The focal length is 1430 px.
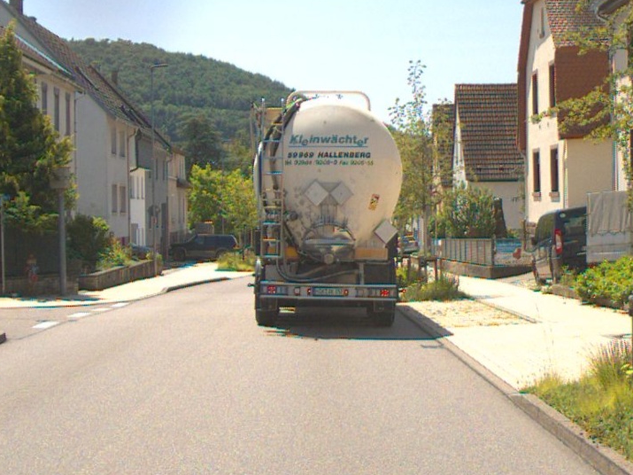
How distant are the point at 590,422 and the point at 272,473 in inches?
112

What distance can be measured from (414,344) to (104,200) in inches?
1896

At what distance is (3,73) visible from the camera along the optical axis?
38.5 metres

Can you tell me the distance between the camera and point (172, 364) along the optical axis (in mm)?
17873

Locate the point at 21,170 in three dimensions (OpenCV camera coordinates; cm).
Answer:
(-772, -167, 3769)

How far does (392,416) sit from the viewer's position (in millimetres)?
12765

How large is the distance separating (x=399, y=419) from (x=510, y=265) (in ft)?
117

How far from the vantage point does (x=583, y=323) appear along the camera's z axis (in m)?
24.0

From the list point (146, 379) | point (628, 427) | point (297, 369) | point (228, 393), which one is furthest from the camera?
point (297, 369)

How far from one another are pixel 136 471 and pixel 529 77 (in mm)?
47121

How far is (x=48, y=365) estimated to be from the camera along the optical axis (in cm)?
1788

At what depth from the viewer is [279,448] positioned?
10.8 meters

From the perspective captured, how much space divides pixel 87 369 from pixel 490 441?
7411mm

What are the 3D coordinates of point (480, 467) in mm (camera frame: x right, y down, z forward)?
(1145, 1525, 9939)

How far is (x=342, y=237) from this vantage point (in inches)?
919

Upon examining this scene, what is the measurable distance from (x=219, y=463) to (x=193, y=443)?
104 cm

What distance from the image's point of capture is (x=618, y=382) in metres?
11.8

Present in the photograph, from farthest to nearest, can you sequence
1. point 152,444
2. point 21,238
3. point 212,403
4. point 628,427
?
1. point 21,238
2. point 212,403
3. point 152,444
4. point 628,427

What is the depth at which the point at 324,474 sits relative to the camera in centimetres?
965

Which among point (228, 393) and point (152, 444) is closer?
point (152, 444)

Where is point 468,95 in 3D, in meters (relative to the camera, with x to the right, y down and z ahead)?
(8.48, -7.50, 79.23)

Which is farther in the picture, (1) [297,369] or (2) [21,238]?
(2) [21,238]

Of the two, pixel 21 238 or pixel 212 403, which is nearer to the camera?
pixel 212 403
